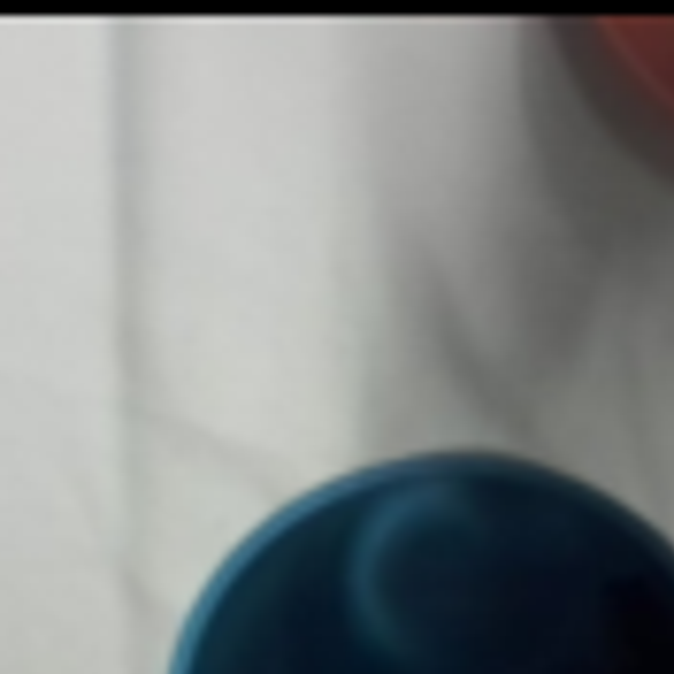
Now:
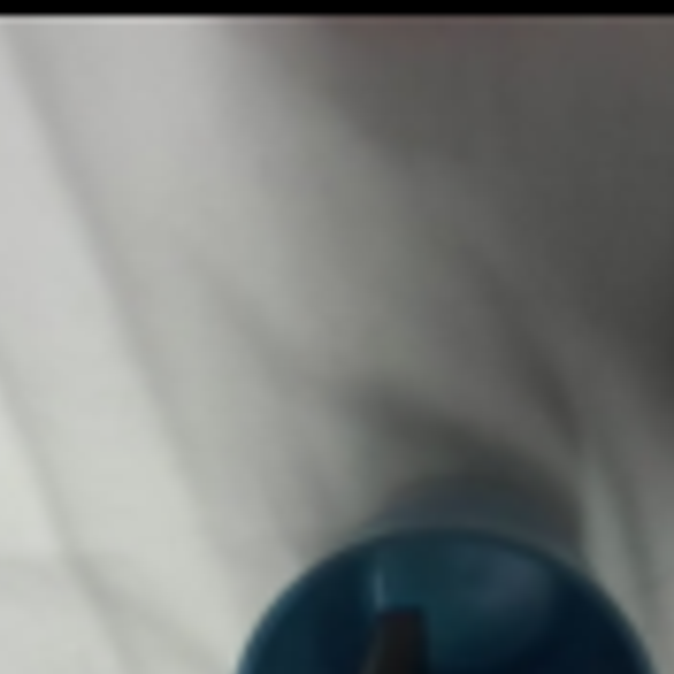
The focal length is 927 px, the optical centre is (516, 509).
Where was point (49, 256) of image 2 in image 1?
[328, 232]
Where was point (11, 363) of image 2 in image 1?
[265, 294]
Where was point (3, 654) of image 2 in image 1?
[158, 499]
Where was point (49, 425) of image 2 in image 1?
[272, 348]
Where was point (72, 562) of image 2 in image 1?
[242, 452]
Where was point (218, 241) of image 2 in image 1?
[454, 270]
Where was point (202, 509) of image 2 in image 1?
[357, 450]
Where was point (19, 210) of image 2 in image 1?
[321, 192]
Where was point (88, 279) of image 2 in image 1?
[349, 259]
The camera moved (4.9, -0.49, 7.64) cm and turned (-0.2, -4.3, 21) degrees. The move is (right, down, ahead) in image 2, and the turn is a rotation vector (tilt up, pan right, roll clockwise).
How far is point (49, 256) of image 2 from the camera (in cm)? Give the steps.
Match in image 1: (328, 232)
Lens distortion: small
Corrected for the turn = (328, 232) rotated by (0.2, 4.3, -21) degrees = (312, 305)
Parallax in x = 312 - 49 = 263 px
Pixels from centre = 312 - 516 = -204 px
Depth = (focal length · move right - pixels from centre · move ahead) / parallax = (927 · 4.9 - (-204) · 7.64) / 263 = (4542.3 - (-1558.56)) / 263 = 6100.86 / 263 = 23.2 cm
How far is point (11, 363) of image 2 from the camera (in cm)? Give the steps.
Match in image 1: (265, 294)
Lens distortion: small
Corrected for the turn = (265, 294) rotated by (0.2, 4.3, -21) degrees = (277, 385)
Parallax in x = 277 - 11 = 266 px
Pixels from centre = 277 - 516 = -239 px
Depth = (focal length · move right - pixels from centre · move ahead) / parallax = (927 · 4.9 - (-239) · 7.64) / 266 = (4542.3 - (-1825.96)) / 266 = 6368.26 / 266 = 23.9 cm
